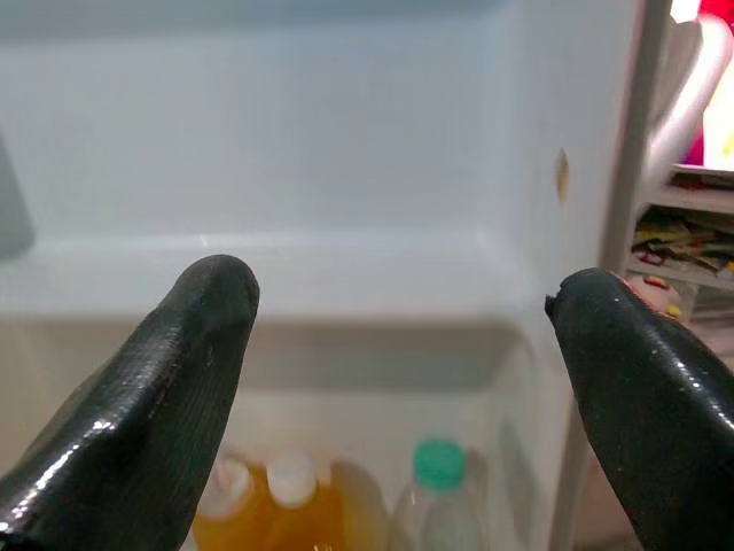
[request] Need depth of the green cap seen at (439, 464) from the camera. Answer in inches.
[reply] 10.0 inches
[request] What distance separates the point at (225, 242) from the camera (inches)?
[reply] 9.4 inches
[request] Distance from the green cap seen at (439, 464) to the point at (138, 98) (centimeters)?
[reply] 24.4 centimeters
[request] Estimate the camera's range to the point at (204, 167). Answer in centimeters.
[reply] 22.6 centimeters
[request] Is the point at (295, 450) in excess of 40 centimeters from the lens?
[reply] no
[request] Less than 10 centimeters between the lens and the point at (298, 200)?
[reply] no
